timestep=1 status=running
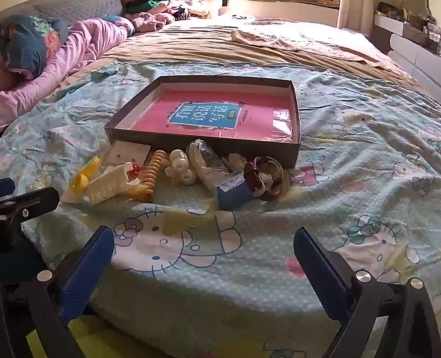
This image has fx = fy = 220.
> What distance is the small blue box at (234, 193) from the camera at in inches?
9.4 inches.
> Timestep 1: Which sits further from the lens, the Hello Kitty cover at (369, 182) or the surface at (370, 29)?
The surface at (370, 29).
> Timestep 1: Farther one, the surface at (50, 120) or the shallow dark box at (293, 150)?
The surface at (50, 120).
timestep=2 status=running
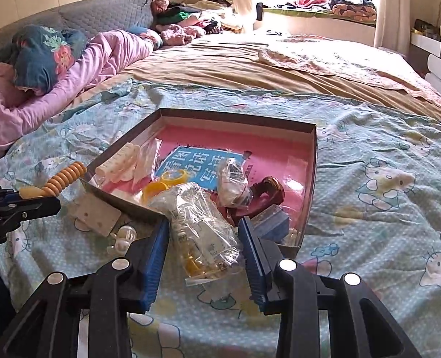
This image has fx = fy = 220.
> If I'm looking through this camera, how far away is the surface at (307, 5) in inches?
79.5 inches.
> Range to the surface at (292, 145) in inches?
13.7 inches.
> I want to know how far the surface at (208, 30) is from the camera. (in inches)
69.4 inches.
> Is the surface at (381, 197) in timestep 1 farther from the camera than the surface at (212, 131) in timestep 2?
Nope.
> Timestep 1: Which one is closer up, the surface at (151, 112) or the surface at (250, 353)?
The surface at (250, 353).
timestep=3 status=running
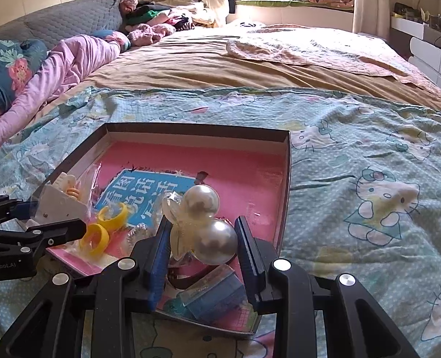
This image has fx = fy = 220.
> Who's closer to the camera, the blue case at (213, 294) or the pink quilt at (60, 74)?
The blue case.
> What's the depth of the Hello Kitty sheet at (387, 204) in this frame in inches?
7.6 inches.
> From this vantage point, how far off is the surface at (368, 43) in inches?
33.9 inches.
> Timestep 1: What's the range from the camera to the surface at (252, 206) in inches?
9.9 inches.
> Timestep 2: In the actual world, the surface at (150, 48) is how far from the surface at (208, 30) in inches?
34.6 inches.
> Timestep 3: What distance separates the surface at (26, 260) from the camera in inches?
3.5 inches.
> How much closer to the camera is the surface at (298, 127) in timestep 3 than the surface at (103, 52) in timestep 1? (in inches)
24.6 inches.
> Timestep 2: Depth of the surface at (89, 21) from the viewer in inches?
46.8 inches.
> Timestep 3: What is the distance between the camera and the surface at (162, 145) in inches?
13.0 inches.
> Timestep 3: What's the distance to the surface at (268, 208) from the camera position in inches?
8.9 inches.
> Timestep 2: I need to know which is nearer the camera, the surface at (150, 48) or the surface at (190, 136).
The surface at (190, 136).
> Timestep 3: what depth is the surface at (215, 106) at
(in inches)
16.3 inches.
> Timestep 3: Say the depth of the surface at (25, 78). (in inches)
19.4 inches.
